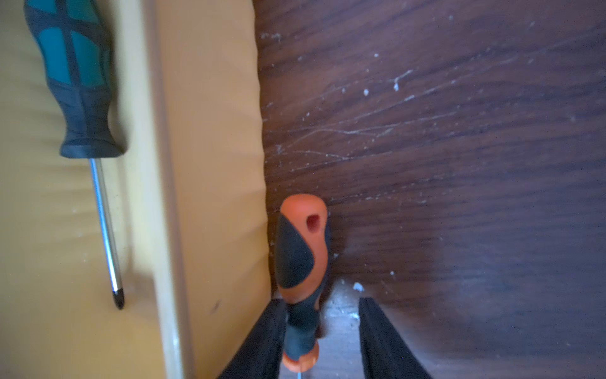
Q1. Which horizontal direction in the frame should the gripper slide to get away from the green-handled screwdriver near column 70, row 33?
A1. Right.

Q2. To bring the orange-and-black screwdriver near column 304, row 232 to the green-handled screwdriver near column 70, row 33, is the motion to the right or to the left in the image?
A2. Left.

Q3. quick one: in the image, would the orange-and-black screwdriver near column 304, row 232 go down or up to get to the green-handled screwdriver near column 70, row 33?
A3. Up.

